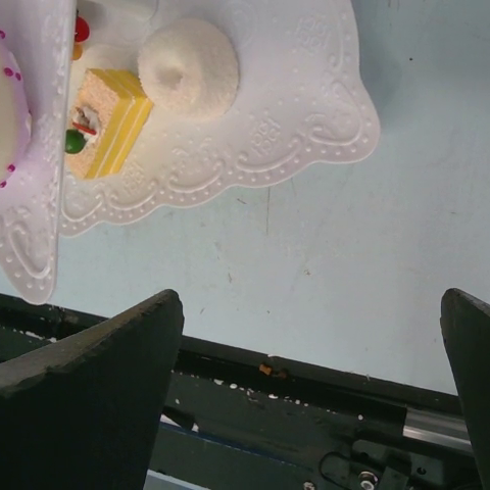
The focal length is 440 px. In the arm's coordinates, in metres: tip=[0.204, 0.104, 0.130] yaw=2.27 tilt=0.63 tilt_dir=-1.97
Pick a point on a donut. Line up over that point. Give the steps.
Donut: at (188, 61)
Going straight down, the gripper lands at: (380, 209)
Error right in the picture ≈ -0.100 m
Error up in the picture ≈ 0.084 m
Picture right, in the arm's axes = (cos(yaw), sin(yaw)) = (cos(2.27), sin(2.27)) = (-0.644, 0.765)
Picture up, in the arm's axes = (-sin(yaw), cos(yaw)) = (-0.765, -0.644)
Move = error right · picture right + error up · picture up = -0.100 · (-0.644, 0.765) + 0.084 · (-0.765, -0.644) = (0.000, -0.131) m
Target = tip + move = (0.204, 0.104) + (0.000, -0.131) = (0.204, -0.027) m
Distance to move = √(0.000² + (-0.131)²) = 0.131 m
Lined up before moving (within 0.02 m)? 0.131 ≥ 0.02, so no
